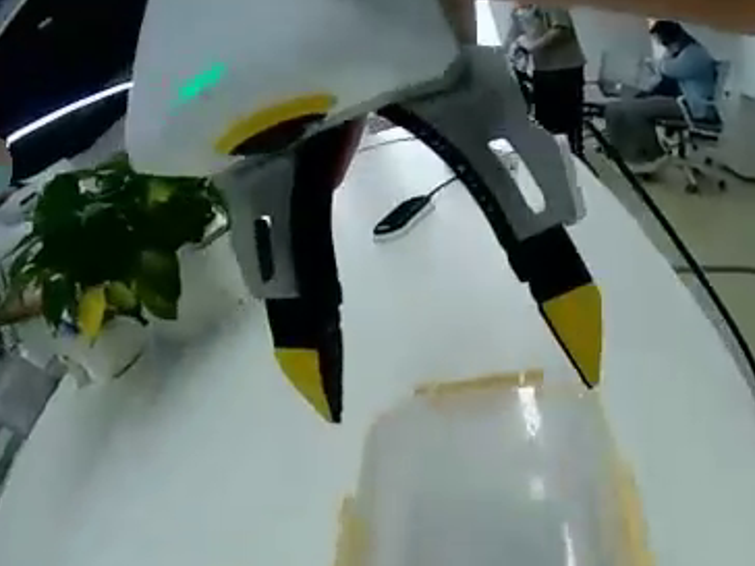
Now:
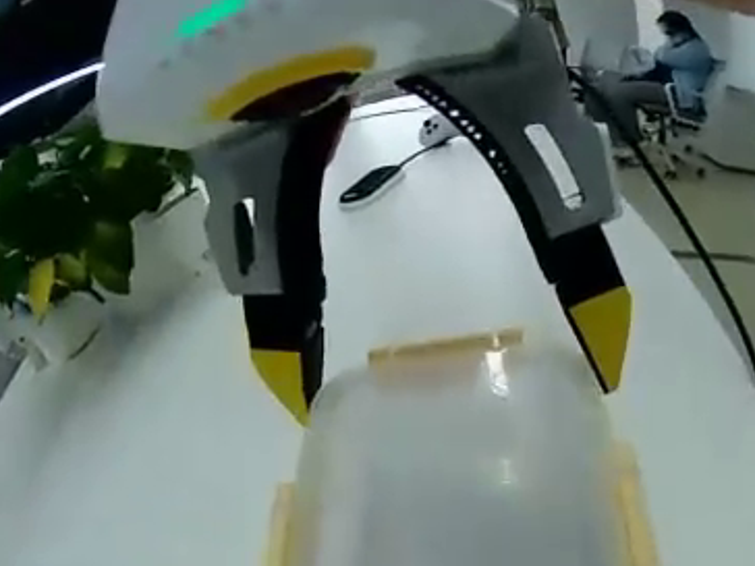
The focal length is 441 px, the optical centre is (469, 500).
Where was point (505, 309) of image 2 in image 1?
[528, 338]
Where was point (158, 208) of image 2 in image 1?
[202, 239]
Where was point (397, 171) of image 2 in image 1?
[426, 201]
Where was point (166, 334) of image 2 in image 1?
[212, 358]
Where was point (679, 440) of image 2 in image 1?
[683, 455]
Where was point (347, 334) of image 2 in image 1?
[386, 362]
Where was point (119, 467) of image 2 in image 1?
[172, 480]
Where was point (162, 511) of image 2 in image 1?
[217, 520]
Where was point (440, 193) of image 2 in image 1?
[467, 224]
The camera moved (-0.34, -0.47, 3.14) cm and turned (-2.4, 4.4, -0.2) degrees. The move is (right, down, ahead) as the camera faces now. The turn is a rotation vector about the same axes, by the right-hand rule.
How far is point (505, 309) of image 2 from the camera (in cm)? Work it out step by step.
In image 1: (528, 338)
Lens distortion: too large to triangulate
Estimated depth ≈ 28.1 cm
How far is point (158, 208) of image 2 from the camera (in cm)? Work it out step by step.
In image 1: (202, 239)
Lens distortion: too large to triangulate
Estimated depth ≈ 31.3 cm
